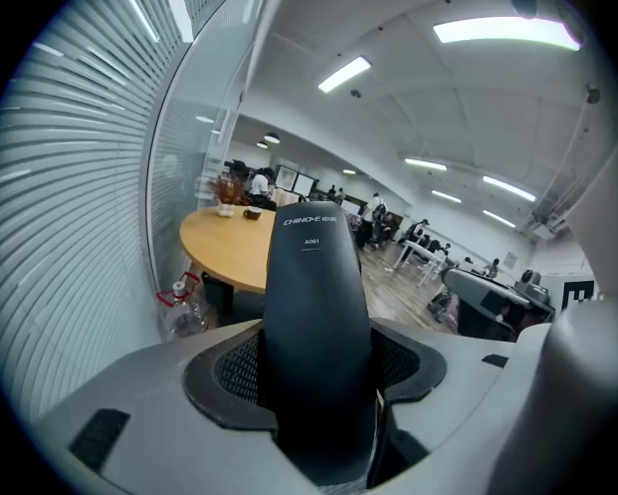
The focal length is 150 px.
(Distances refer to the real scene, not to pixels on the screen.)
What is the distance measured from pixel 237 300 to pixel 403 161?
22.109 feet

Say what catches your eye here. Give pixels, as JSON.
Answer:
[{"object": "telephone", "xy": [312, 281]}]

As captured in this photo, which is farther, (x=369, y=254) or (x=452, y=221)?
(x=452, y=221)

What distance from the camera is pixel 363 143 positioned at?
3.949m

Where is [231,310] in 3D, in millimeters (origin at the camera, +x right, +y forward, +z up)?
(-610, 1060, -492)

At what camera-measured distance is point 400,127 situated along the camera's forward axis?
3.099 m

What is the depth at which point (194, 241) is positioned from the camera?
0.514 metres

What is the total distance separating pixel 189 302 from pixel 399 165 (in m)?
6.823

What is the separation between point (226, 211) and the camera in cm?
81.2

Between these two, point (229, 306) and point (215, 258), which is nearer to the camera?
point (215, 258)

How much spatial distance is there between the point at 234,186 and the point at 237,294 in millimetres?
923

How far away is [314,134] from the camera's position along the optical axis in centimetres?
334.6

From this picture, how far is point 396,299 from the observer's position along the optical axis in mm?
2163

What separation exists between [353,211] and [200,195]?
3.399 meters

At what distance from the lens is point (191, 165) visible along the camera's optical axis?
2.900 feet

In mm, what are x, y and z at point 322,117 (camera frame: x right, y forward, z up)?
(342, 3150, 3371)

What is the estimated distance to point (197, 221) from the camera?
0.665 meters

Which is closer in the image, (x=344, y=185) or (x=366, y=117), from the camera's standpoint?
(x=366, y=117)
